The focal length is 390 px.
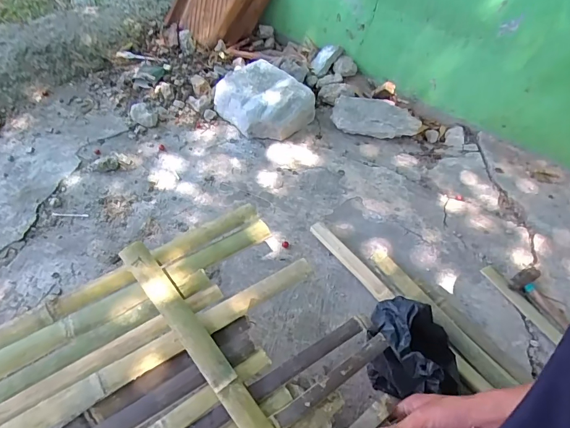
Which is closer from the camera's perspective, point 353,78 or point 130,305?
point 130,305

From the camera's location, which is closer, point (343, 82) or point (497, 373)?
point (497, 373)

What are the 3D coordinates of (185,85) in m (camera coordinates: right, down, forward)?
(-0.311, -0.402, 1.208)

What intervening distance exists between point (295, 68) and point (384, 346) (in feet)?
3.09

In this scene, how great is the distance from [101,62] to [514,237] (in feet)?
4.29

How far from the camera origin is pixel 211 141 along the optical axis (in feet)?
3.54

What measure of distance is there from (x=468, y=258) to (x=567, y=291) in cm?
19.4

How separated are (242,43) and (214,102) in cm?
39.2

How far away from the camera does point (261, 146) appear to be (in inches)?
42.39

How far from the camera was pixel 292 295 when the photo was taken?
2.430ft

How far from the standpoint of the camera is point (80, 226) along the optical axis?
849 mm

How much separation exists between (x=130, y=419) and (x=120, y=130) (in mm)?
820

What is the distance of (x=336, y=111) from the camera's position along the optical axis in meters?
1.09

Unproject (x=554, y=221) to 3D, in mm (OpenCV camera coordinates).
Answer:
(622, 16, 894)

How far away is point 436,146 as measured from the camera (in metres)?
1.11

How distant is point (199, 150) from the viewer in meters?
1.05

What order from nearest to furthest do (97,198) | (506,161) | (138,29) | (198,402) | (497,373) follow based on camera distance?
(198,402) → (497,373) → (97,198) → (506,161) → (138,29)

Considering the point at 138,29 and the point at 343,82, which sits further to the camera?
the point at 138,29

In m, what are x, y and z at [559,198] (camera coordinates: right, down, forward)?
(0.670, -0.039, 0.947)

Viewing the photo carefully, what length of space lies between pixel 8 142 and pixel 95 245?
1.471 ft

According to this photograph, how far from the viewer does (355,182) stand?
976mm

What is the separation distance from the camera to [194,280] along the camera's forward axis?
58.0 centimetres

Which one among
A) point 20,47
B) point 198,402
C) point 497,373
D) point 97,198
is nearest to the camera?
point 198,402
